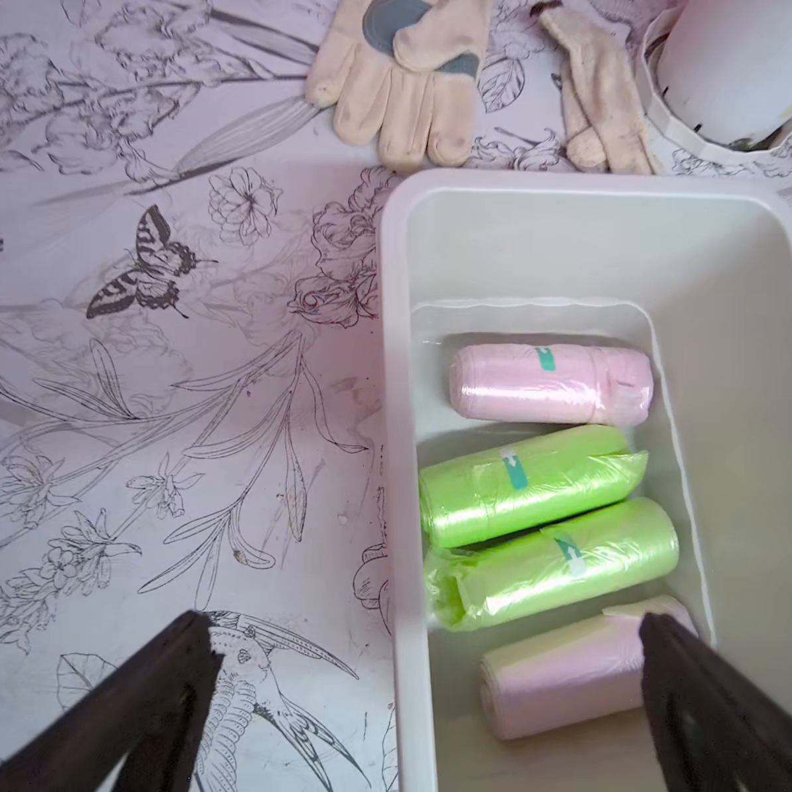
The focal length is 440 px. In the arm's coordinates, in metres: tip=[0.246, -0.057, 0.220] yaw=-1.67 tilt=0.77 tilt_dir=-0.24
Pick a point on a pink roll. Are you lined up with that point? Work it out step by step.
Pink roll: pixel (550, 384)
Where the gripper would land if lowered vertically: (404, 597)
Offset right in the image ≈ 0.101 m
Offset up in the image ≈ 0.107 m
Image right, in the arm's axes = (cos(yaw), sin(yaw)) = (cos(-1.67), sin(-1.67)) = (-0.099, -0.995)
Image up, in the arm's axes = (-sin(yaw), cos(yaw)) = (0.995, -0.099)
Move = offset right × image right + offset up × image up = 0.101 × (-0.099, -0.995) + 0.107 × (0.995, -0.099) = (0.096, -0.111) m
Target = tip + move = (0.246, -0.057) + (0.096, -0.111) = (0.342, -0.168) m
Length of the move = √(0.096² + (-0.111)²) = 0.147 m
Lined up (within 0.02 m)? 0.147 ≥ 0.02, so no
